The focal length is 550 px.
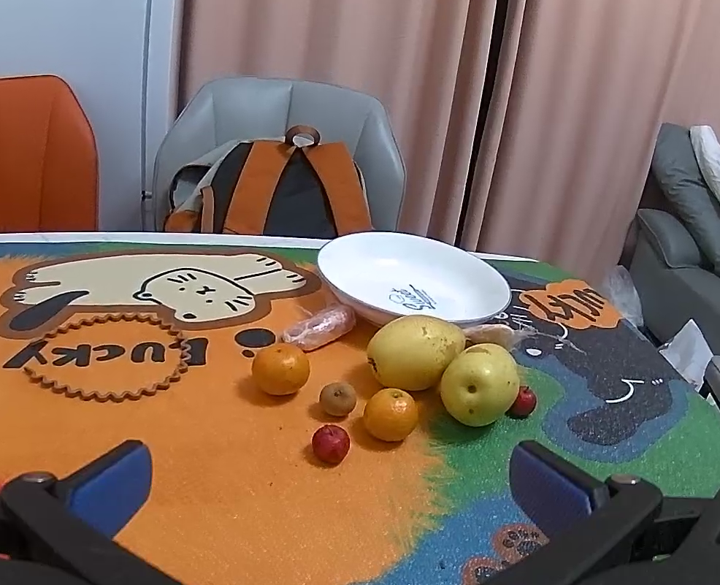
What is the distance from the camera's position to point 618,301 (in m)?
2.082

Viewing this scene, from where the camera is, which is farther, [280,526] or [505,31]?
[505,31]

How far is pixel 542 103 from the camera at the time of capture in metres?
1.759

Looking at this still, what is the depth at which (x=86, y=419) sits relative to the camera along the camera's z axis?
354mm

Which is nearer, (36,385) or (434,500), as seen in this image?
(434,500)

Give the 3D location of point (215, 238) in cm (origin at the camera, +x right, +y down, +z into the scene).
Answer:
(-18.3, -6.9, 66.9)

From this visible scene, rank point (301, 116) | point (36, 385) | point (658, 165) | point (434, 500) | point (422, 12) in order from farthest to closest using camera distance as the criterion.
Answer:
point (658, 165) → point (422, 12) → point (301, 116) → point (36, 385) → point (434, 500)

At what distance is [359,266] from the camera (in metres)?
0.610

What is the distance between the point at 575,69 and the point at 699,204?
780 millimetres

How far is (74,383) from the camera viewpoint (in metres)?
0.385

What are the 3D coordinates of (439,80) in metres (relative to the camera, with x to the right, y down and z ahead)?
(0.265, -0.693, 1.673)

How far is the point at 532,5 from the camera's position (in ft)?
5.170

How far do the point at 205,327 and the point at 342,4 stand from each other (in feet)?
4.490

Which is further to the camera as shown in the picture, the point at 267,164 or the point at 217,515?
the point at 267,164

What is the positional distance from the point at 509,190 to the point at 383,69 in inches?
24.89

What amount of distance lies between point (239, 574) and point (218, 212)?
69.1 centimetres

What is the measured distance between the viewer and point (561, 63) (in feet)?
5.585

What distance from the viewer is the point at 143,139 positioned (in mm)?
1139

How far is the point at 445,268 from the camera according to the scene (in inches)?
24.97

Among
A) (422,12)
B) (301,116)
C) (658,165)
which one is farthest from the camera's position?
(658,165)

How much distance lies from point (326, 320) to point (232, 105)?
2.245 feet

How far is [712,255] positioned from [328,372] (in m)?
2.037

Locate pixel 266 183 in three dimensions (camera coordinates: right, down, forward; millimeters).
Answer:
(-161, -188, 916)
